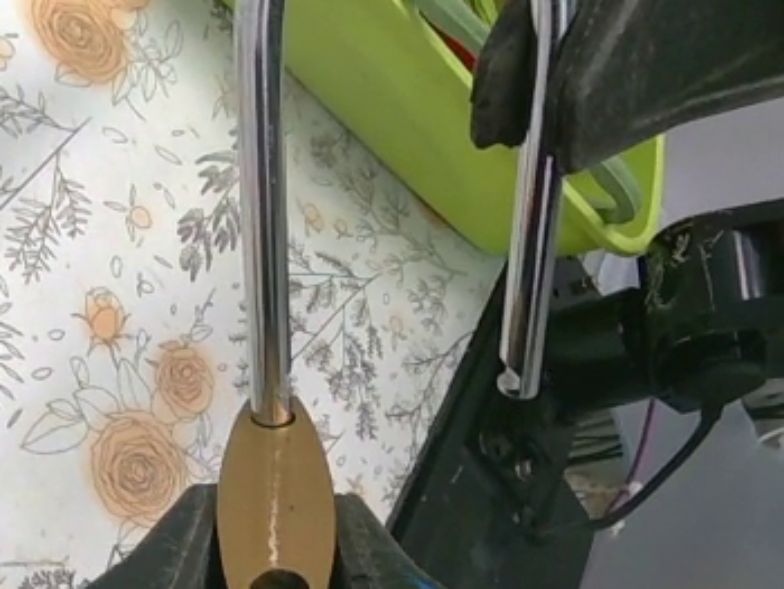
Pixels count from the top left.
Quick check: the green tray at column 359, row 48 or the padlock, which is closer to the claw?
The padlock.
